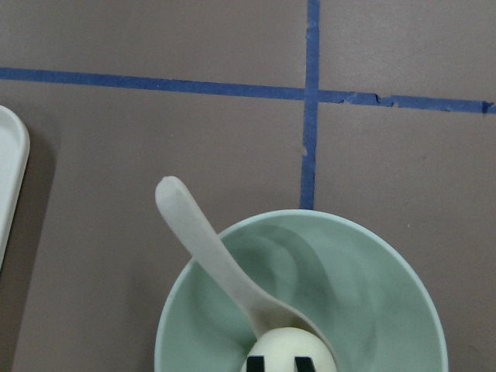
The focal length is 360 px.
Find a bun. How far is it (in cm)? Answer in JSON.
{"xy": [288, 345], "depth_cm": 16.5}
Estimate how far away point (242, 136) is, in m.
0.254
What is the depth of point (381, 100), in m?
0.260
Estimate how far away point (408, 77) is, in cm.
26.5
